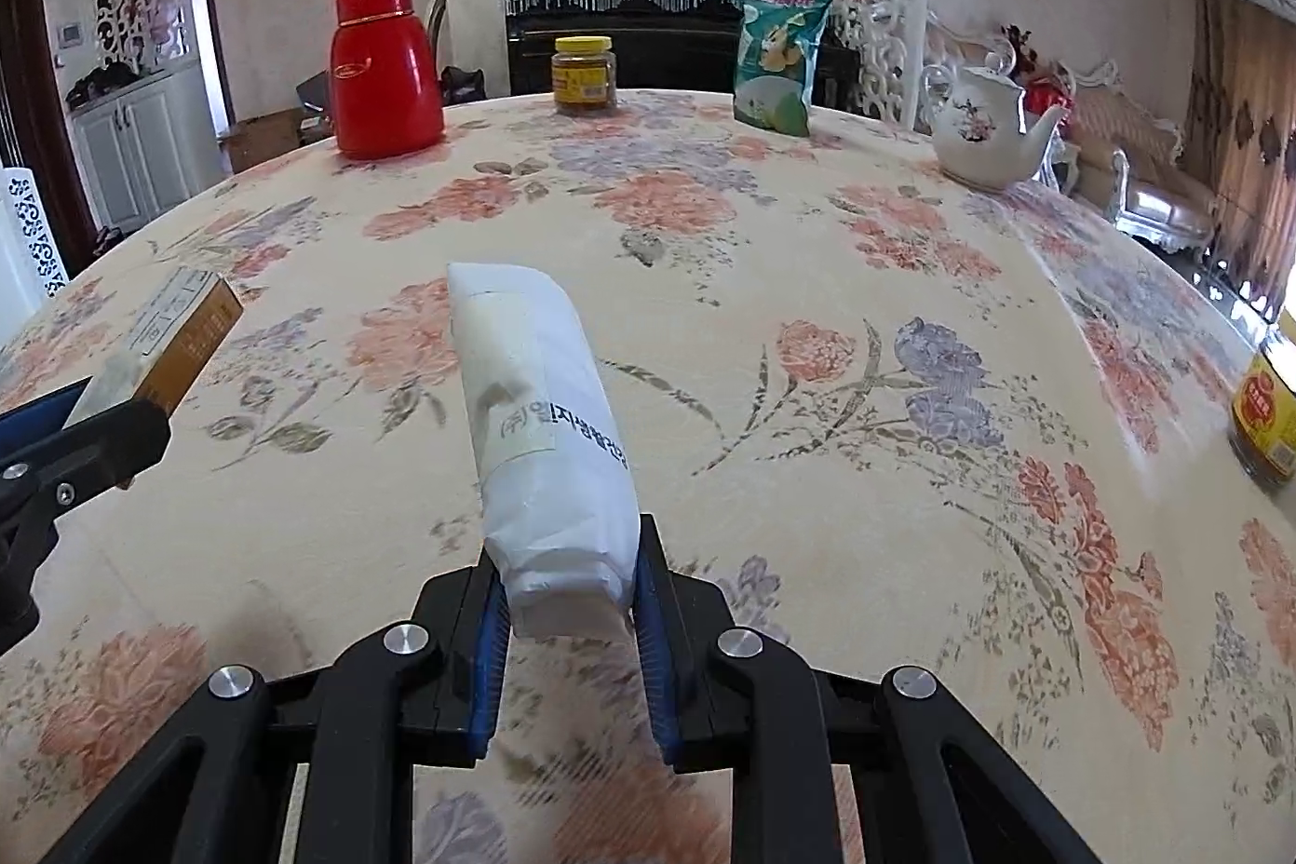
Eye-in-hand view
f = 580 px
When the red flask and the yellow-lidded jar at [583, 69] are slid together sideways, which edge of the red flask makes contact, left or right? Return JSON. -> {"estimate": "right"}
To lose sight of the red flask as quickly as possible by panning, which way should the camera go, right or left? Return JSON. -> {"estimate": "right"}
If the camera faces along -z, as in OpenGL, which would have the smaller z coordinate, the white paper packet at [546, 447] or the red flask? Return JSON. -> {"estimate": "the red flask"}
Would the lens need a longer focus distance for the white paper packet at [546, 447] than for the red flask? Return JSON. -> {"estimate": "no"}
